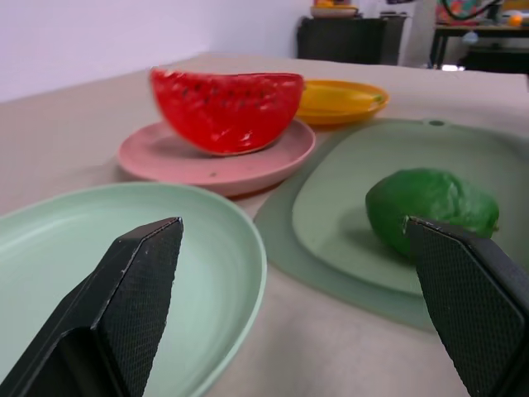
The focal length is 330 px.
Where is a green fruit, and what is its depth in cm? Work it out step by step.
Pixel: (429, 211)
Endpoints: (372, 227), (483, 191)
Size in the image = sqrt((483 - 372)^2 + (227 - 191)^2) = 117 px
True size: about 5.9 cm
Distance = focal length * true size / size in the image = 330 * 5.9 / 117 = 16.6 cm
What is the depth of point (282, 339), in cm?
15.2
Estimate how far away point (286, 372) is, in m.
0.14
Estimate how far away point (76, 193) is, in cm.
23.6
